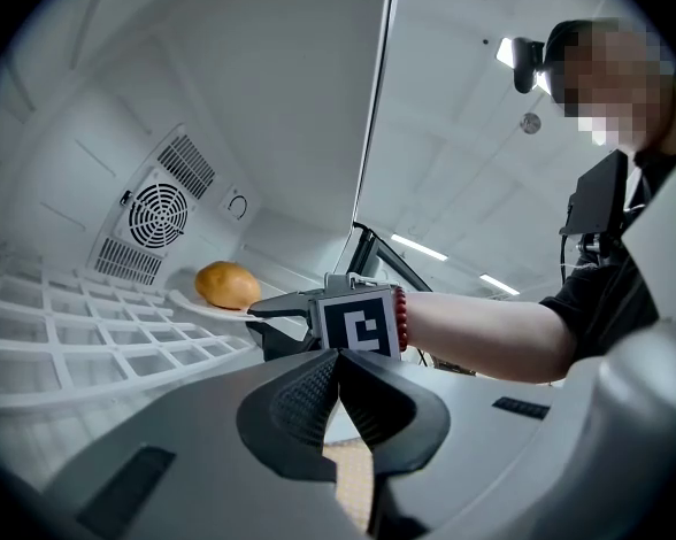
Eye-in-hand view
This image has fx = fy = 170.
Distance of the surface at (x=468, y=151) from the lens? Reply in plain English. 70.8 in or so.
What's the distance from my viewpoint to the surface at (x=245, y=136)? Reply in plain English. It's about 6.5 in away.
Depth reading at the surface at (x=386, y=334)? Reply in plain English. It's 4.5 in away.
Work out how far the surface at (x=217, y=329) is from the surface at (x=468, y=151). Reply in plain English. I'd say 122.3 in.
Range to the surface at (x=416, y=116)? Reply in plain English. 67.6 in from the camera.
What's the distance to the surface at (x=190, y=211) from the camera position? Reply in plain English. Approximately 7.8 in.
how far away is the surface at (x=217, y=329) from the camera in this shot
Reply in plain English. It's roughly 7.6 in from the lens.
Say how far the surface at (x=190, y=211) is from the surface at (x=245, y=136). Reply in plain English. Roughly 5.2 in.
